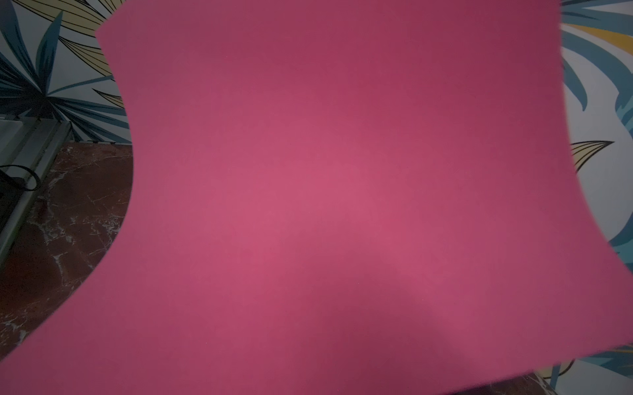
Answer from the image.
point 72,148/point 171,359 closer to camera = point 171,359
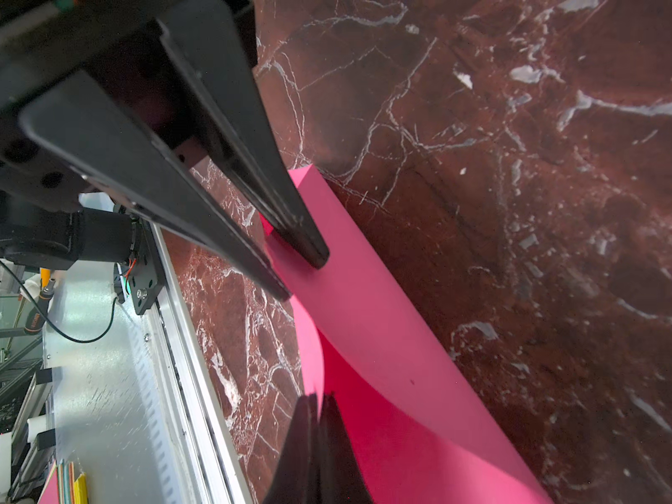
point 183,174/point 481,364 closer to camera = point 183,174
